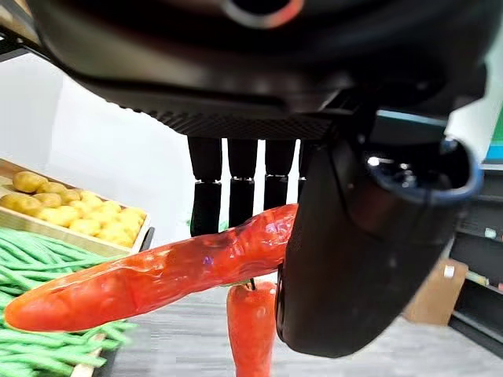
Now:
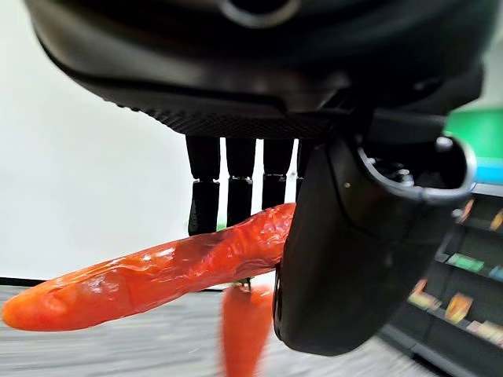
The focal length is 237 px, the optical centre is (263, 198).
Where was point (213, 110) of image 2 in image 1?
on the gripper
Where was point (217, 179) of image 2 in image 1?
on the gripper
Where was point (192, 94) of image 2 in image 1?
on the gripper
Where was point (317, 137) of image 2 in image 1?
on the gripper
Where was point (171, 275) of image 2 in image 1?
moved
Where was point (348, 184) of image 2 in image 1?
on the gripper
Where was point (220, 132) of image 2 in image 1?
on the gripper
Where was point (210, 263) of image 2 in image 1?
moved
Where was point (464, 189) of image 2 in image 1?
on the gripper
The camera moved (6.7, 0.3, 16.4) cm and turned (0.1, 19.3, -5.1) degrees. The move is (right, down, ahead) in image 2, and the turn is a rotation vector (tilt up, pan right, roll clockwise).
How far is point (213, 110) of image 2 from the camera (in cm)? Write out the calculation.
Same point in image 1: it moves with the camera, so can't triangulate
Estimated depth ≈ 6.4 cm
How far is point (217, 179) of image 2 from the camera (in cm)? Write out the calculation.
Same point in image 1: it moves with the camera, so can't triangulate
Estimated depth ≈ 13.8 cm
